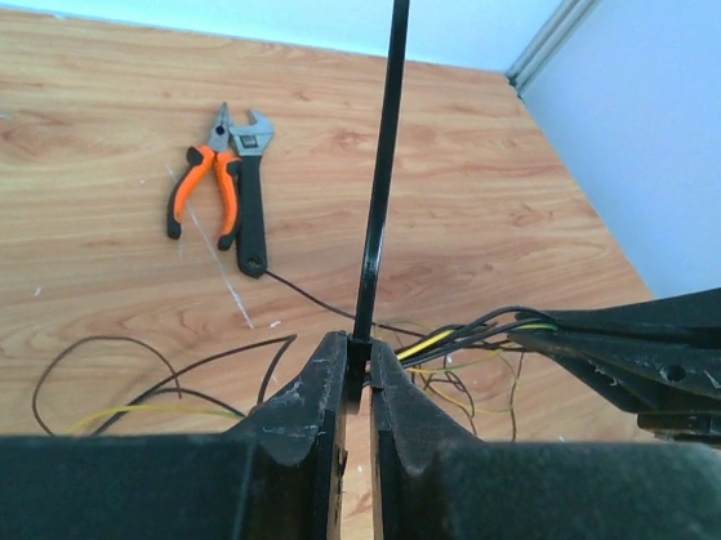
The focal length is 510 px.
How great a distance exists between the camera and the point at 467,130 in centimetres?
68.3

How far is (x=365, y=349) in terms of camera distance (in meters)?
0.139

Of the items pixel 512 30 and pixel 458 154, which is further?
pixel 512 30

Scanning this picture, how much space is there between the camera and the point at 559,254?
0.620 m

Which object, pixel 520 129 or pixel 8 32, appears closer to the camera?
pixel 8 32

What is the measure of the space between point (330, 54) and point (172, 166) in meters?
0.297

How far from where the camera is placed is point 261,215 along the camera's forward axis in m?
0.443

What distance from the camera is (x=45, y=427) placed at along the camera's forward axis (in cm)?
29.5

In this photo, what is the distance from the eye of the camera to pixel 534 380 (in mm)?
487

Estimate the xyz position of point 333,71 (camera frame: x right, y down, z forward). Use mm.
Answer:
(-33, -243, 622)

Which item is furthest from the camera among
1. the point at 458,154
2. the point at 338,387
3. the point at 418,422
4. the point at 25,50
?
the point at 458,154

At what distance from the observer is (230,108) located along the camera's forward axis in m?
0.509

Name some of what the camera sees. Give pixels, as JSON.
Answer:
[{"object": "zip tie", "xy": [381, 168]}]

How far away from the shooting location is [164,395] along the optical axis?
1.096 ft

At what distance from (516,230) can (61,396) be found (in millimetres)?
496

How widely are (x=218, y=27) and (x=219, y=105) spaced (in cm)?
12.9

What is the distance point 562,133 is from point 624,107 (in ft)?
0.338

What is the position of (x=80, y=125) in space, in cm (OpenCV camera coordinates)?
(-23.5, -12.1, 42.2)
